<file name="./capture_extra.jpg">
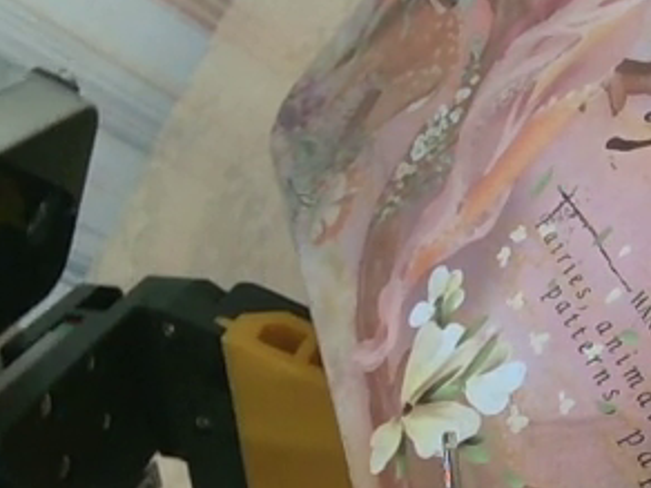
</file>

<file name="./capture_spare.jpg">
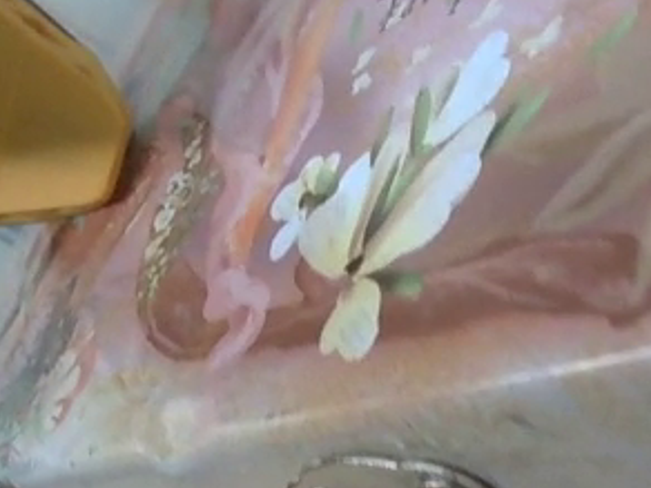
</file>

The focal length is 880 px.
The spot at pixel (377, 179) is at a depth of 8 cm.
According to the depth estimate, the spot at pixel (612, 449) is 5 cm from the camera.
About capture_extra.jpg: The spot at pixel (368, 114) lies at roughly 19 cm from the camera.
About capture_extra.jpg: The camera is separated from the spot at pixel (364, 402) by 15 cm.
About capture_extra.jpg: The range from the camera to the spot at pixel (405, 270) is 16 cm.
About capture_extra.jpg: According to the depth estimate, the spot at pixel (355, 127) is 20 cm from the camera.
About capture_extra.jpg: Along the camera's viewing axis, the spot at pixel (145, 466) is 22 cm out.
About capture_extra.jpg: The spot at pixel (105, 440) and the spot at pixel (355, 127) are 9 cm apart.
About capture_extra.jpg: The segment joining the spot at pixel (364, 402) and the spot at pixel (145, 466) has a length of 8 cm.
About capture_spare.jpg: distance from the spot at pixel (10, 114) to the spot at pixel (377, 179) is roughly 9 cm
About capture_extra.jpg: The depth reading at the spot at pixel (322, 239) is 19 cm.
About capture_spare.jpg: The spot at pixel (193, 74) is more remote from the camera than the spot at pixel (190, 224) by 4 cm.
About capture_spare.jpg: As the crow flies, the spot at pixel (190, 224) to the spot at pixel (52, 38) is 7 cm.
